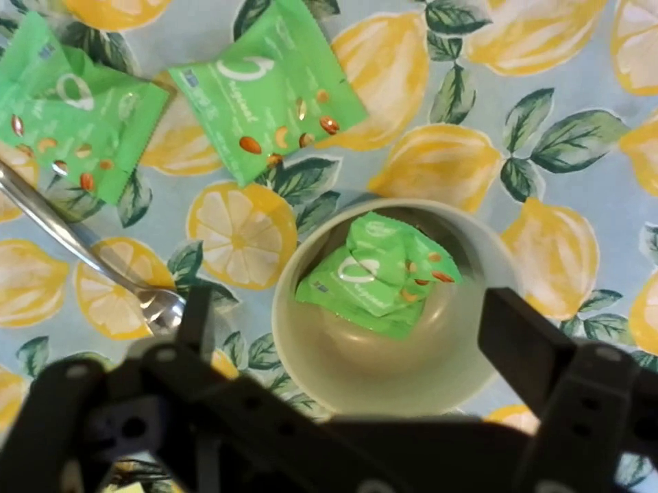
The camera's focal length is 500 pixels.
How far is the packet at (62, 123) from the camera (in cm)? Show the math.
Actual size ≈ 7.3 cm
Opposite edges: (39, 162), (97, 66)
Size in the image = √((97 − 39)² + (162 − 66)²) = 112 px
Distance from the camera = focal length × actual size / size in the image = 500 × 7.3 / 112 = 32.6 cm
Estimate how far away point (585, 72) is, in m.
0.301
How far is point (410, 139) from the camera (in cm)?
31.9
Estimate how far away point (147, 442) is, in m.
0.116
